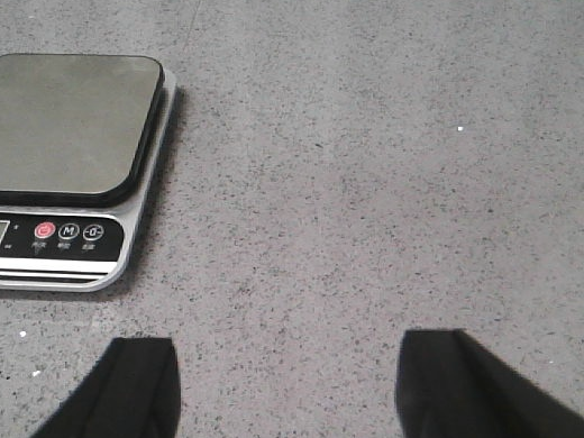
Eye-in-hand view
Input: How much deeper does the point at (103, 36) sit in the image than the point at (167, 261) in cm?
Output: The point at (103, 36) sits 16.3 centimeters further back.
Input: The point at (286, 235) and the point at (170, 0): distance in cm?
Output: Just about 31.7 centimeters.
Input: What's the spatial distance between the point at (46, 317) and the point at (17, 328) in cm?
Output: About 1.6 centimeters apart.
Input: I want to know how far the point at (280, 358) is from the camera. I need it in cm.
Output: I'd estimate 30.0 centimeters.
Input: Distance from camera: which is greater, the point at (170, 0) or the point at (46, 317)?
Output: Farther: the point at (170, 0)
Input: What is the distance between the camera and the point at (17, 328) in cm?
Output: Its depth is about 31.0 centimeters.
